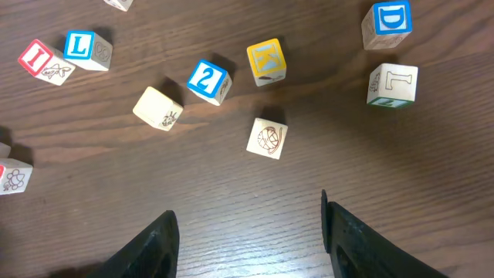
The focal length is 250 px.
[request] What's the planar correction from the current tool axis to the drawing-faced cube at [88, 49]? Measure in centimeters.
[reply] left by 15.7 cm, up by 4.8 cm
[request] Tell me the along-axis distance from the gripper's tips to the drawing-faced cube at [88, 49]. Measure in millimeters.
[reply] 188 mm
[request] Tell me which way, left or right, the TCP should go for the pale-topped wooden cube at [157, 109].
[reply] left
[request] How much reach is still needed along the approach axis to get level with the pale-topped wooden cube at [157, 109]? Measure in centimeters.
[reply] 15.1 cm
